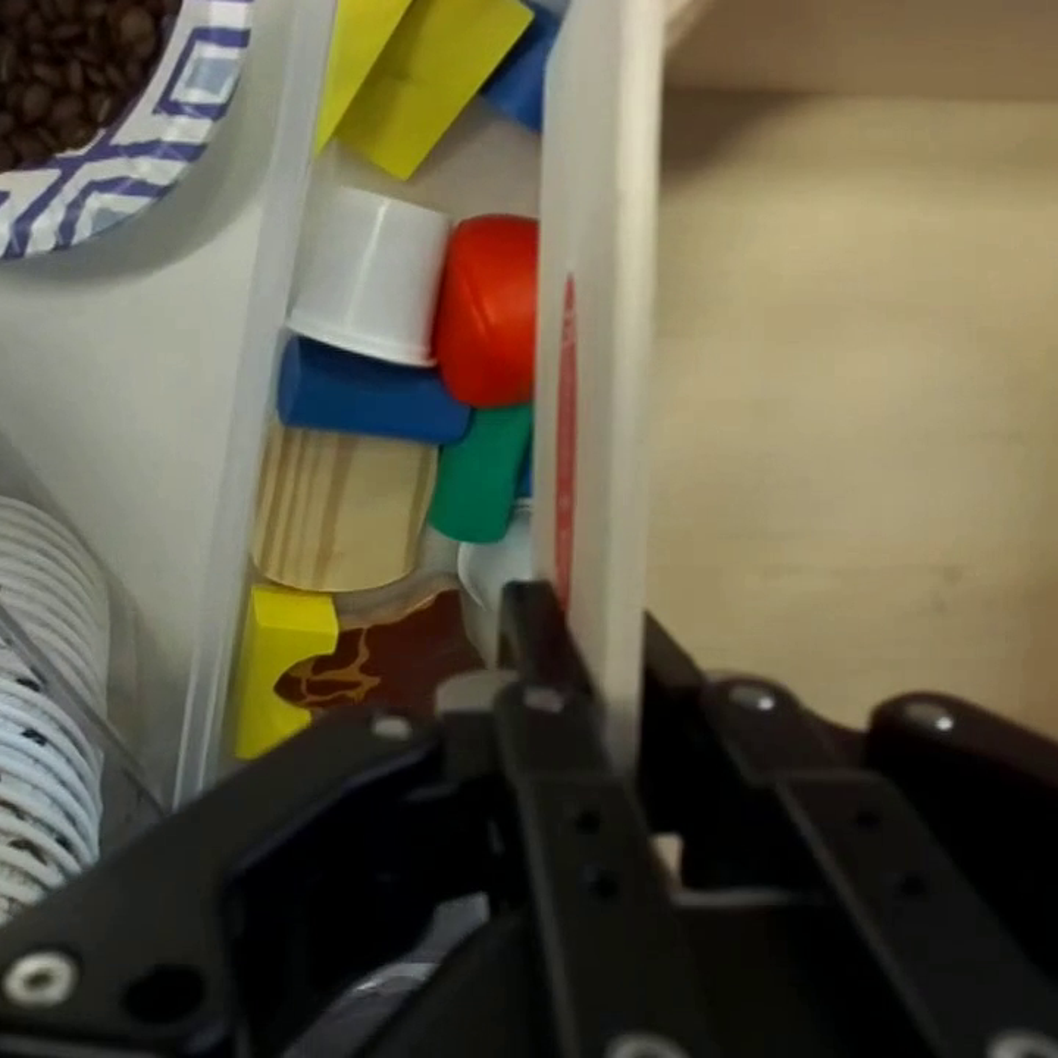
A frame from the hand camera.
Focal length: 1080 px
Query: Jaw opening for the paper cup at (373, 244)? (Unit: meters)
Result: Around 0.043 meters, I'd say.
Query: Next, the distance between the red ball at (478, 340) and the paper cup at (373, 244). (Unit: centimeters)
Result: It's about 4.4 centimeters.
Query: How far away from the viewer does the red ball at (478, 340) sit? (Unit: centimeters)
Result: It's about 33.1 centimeters away.
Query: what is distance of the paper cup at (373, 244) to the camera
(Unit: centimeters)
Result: About 31.4 centimeters from the camera.
